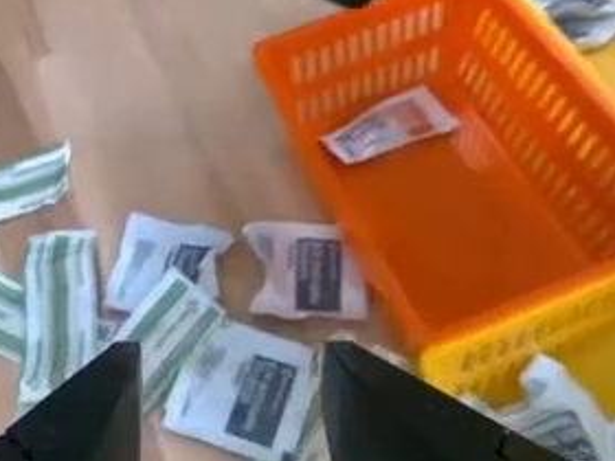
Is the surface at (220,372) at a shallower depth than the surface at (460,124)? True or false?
true
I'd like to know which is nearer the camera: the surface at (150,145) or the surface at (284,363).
the surface at (284,363)
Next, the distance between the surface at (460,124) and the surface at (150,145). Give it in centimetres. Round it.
~15 centimeters
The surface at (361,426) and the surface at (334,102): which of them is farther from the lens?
the surface at (334,102)
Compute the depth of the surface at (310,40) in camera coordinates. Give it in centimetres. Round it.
~32 centimeters
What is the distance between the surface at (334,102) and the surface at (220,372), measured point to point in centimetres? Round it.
~14 centimeters
